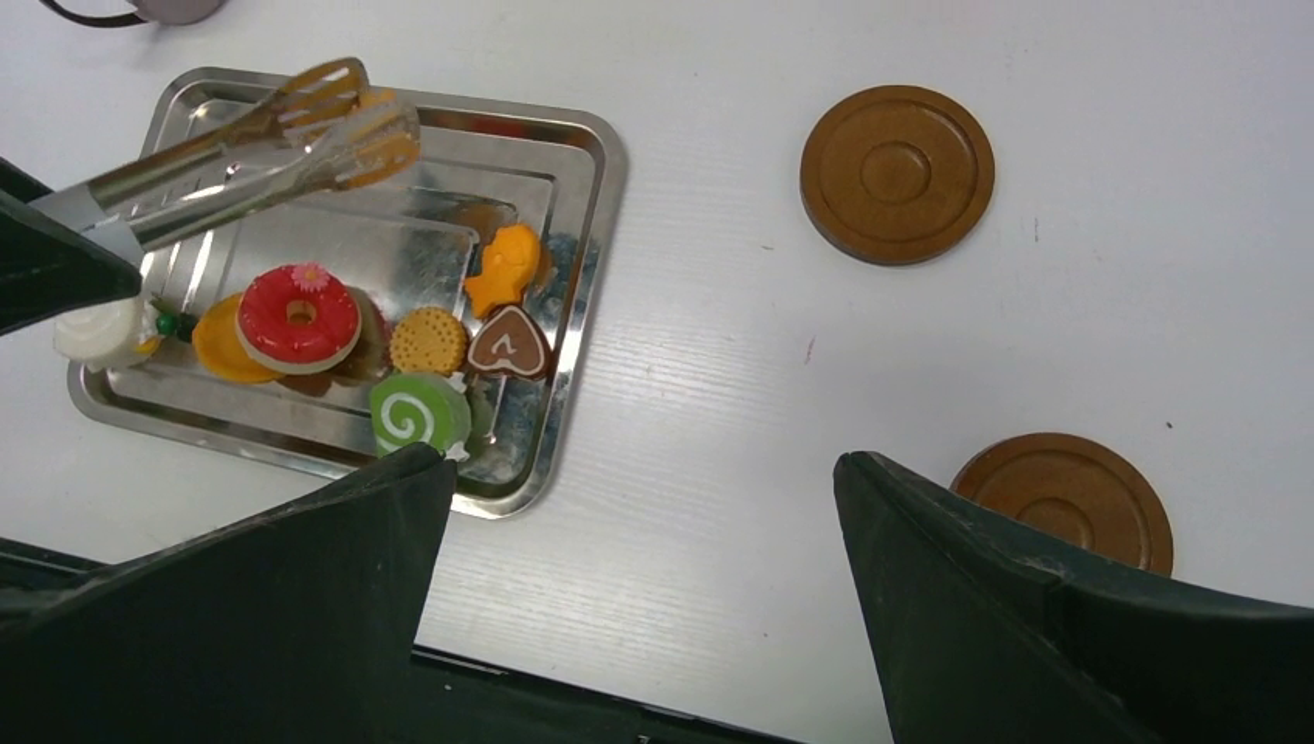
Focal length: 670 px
the red donut grip opening (centimeters):
6.8
the red donut camera depth (centimeters):
40.6
